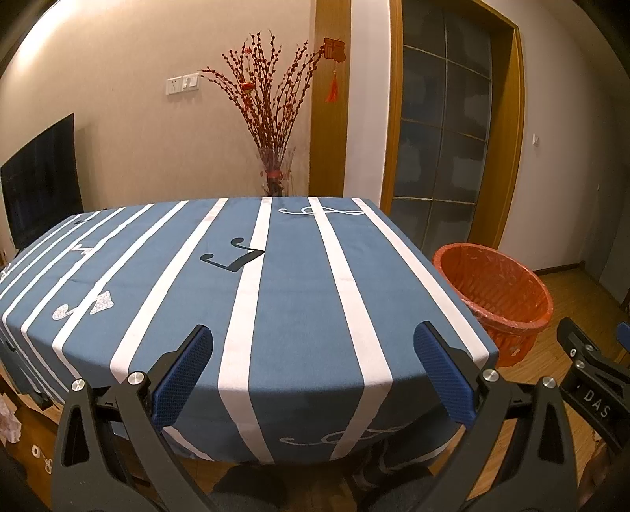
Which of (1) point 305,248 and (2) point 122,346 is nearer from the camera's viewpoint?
(2) point 122,346

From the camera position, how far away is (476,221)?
1.577m

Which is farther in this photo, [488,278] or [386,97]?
[386,97]

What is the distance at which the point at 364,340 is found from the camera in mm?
243

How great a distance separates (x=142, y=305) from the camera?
0.259 metres

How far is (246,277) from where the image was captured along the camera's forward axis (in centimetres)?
33.4

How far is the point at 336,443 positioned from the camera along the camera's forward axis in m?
0.248

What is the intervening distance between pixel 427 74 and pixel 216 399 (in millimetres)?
1754

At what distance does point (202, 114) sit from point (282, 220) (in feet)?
2.581

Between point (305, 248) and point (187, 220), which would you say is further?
point (187, 220)

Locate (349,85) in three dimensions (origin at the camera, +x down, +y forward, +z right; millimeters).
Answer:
(-758, 882, 154)

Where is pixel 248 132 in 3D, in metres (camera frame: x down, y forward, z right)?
(-0.546, 0.953, -0.294)

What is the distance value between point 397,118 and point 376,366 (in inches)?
43.61

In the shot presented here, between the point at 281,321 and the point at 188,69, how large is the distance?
46.09 inches

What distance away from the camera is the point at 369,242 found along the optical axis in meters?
0.451

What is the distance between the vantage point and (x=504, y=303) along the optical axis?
453mm

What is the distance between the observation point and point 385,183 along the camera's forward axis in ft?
3.684

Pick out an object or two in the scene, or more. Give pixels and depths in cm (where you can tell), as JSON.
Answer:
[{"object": "blue striped tablecloth", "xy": [299, 299], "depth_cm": 30.0}, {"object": "dark TV", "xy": [39, 177]}]
